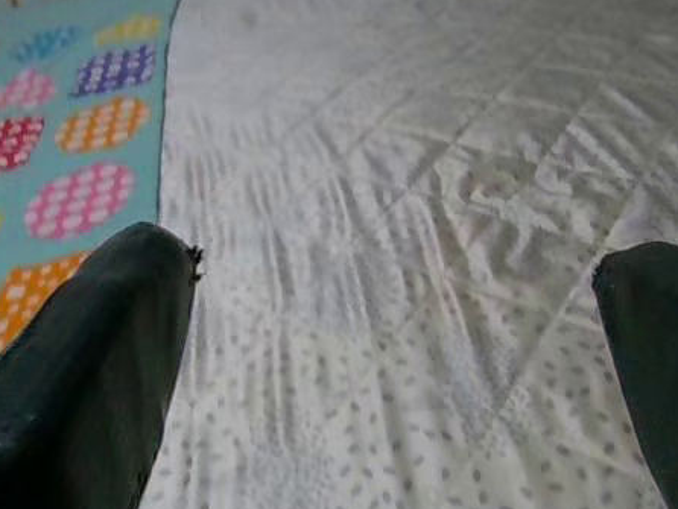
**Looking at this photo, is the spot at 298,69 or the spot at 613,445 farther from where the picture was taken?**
The spot at 298,69

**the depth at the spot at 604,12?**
About 82.3 cm

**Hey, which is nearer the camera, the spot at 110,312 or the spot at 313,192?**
The spot at 110,312

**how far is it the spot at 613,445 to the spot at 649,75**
About 48.3 cm

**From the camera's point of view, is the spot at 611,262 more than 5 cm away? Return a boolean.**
True

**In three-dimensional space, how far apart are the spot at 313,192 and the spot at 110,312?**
About 55.5 cm

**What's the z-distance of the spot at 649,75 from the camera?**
About 68.7 cm

